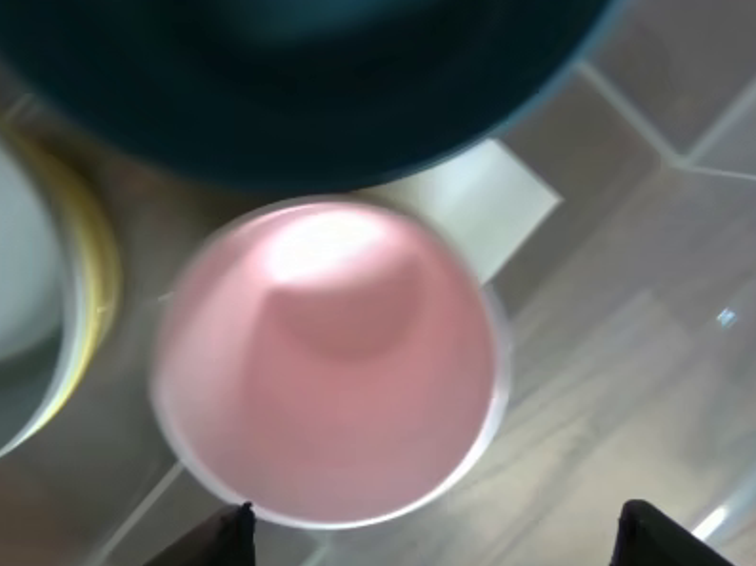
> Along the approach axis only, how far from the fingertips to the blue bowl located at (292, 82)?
around 0.144 metres
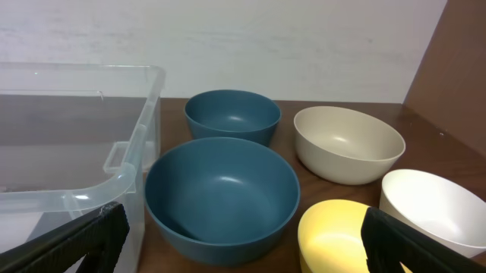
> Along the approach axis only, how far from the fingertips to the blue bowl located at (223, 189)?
around 0.203 metres
